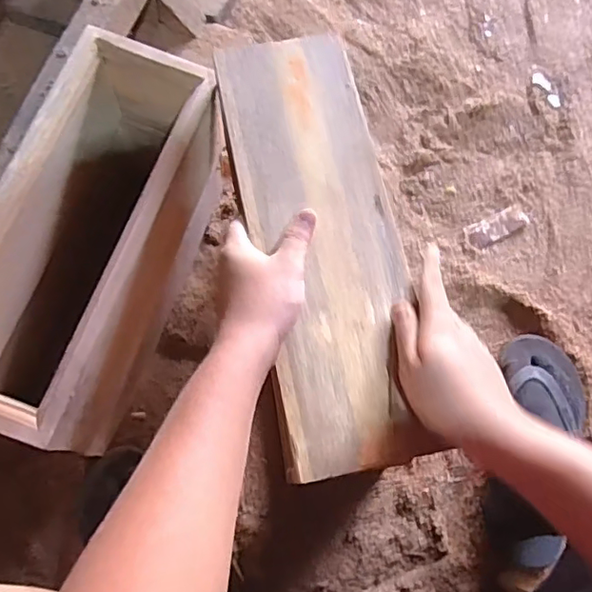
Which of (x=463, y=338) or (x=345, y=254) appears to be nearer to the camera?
(x=463, y=338)

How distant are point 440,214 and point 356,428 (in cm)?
47.8

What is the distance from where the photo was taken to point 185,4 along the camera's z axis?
2.571 ft

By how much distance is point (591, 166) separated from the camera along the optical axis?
84.3 cm

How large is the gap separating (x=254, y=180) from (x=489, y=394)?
25.9 cm

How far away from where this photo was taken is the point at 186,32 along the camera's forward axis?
80.9 centimetres

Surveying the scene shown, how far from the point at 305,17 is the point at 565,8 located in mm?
438

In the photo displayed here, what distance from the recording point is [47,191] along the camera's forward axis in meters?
0.56

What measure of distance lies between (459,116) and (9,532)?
80.8cm

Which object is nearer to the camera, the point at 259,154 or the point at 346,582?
the point at 259,154

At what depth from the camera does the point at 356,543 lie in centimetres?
67.7

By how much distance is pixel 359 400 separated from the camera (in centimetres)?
43.1

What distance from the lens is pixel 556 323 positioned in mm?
773

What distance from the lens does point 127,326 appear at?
55.6 centimetres

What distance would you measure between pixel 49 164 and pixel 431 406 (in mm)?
423

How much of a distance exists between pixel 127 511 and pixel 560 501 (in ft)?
0.84

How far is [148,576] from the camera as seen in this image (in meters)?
0.29

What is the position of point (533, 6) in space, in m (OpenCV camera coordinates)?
(0.390, -0.476, 0.917)

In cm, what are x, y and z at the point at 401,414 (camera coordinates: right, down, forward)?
(8.0, 9.0, 42.6)

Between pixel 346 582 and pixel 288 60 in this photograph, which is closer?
pixel 288 60

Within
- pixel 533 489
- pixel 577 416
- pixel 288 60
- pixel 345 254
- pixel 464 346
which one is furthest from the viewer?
pixel 577 416

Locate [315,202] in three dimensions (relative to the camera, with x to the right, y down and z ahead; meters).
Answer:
(0.017, -0.081, 0.480)

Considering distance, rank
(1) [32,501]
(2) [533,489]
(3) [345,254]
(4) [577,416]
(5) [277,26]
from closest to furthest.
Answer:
(2) [533,489] < (3) [345,254] < (1) [32,501] < (4) [577,416] < (5) [277,26]
